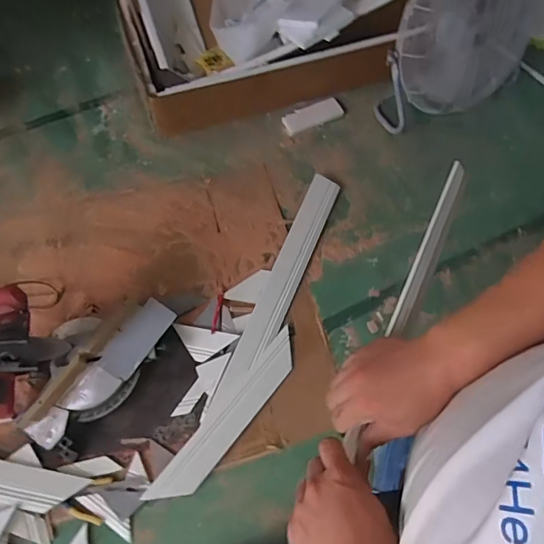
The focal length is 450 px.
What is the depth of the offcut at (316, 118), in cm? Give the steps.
Opposite edges: (284, 126), (340, 104)
True size ≈ 23.4 cm
Apparent size = sqrt((340 - 284)^2 + (126 - 104)^2) = 60 px
Distance = focal length * true size / apparent size = 450 * 23.4 / 60 = 175.5 cm
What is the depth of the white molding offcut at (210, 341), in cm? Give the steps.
Opposite edges: (173, 325), (239, 337)
True size ≈ 20.4 cm
Apparent size = sqrt((239 - 173)^2 + (337 - 325)^2) = 67 px
Distance = focal length * true size / apparent size = 450 * 20.4 / 67 = 137.0 cm
